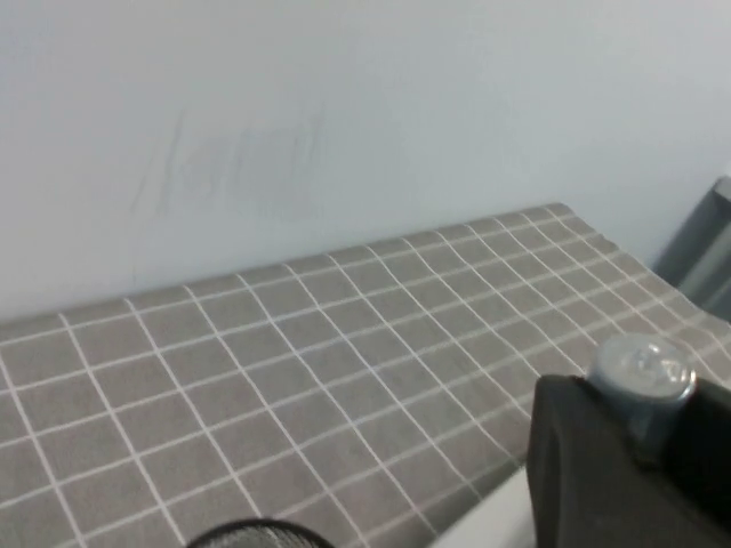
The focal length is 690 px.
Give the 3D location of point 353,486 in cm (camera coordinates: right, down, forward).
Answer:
(-0.3, 13.3, 45.1)

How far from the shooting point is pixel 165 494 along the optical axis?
412 millimetres

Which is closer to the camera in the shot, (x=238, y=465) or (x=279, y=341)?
(x=238, y=465)

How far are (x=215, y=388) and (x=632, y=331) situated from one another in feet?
1.350

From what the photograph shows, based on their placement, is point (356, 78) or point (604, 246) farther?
point (604, 246)

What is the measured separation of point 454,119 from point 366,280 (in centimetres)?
16.5

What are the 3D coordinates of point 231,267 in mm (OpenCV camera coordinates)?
(-106, -12, 577)

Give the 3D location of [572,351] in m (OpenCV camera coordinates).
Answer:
(0.193, 0.062, 0.624)

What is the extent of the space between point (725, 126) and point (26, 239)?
2.998ft

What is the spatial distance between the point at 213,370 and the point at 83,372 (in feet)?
0.276

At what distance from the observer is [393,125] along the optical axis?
581mm

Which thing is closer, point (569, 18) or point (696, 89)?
point (569, 18)

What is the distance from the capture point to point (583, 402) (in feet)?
0.336

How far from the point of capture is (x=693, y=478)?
0.098 meters

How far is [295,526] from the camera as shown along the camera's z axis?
1.371ft

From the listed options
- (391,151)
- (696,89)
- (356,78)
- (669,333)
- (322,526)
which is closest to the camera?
(322,526)

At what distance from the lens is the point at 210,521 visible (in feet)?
1.335

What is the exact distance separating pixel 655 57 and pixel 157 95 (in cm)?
55.6

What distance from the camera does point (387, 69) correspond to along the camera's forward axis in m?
0.536

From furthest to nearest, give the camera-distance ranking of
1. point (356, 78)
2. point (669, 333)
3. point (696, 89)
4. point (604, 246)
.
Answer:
point (696, 89) → point (604, 246) → point (669, 333) → point (356, 78)

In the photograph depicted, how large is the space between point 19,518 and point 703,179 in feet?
3.310

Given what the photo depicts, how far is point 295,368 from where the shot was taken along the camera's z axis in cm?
51.4

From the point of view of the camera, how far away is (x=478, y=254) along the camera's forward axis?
70.1cm
